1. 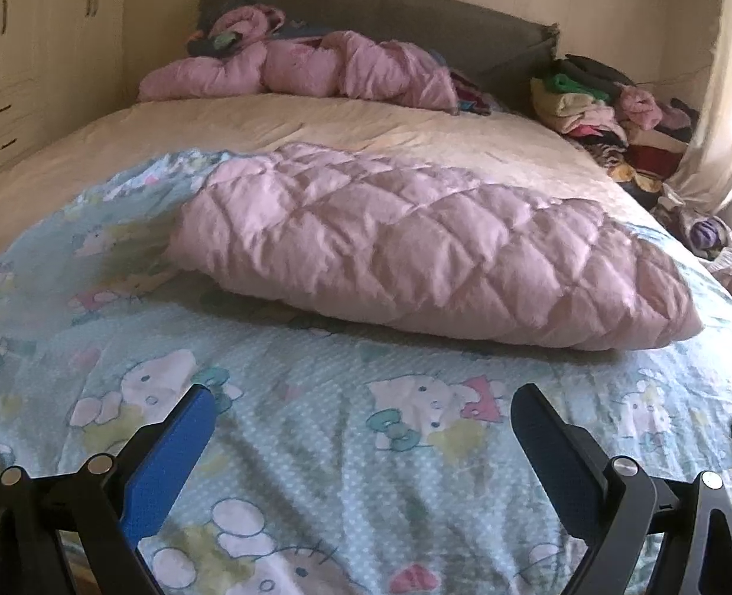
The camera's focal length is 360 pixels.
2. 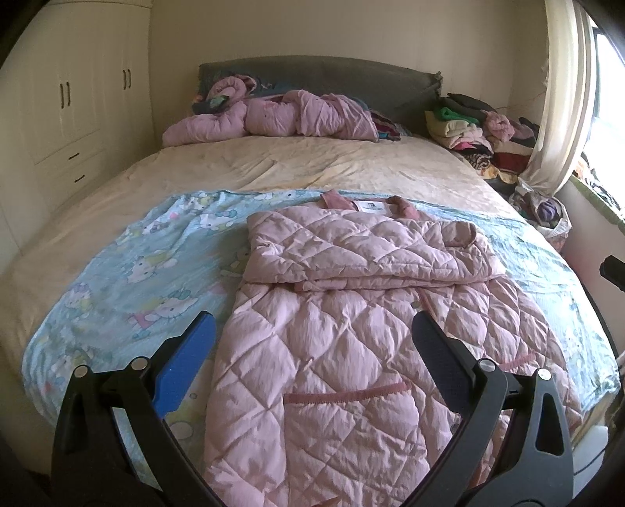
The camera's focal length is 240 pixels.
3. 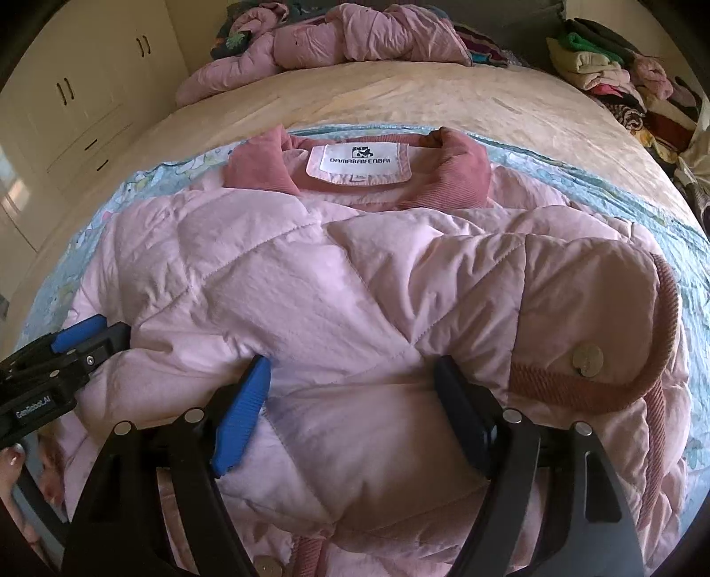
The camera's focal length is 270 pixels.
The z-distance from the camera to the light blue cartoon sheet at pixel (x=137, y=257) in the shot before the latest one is 43 centimetres.
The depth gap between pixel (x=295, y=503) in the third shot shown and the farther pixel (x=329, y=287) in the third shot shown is 4 centimetres.
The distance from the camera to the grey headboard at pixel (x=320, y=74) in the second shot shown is 162 centimetres.
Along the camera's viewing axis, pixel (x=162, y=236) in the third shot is 13 centimetres out.
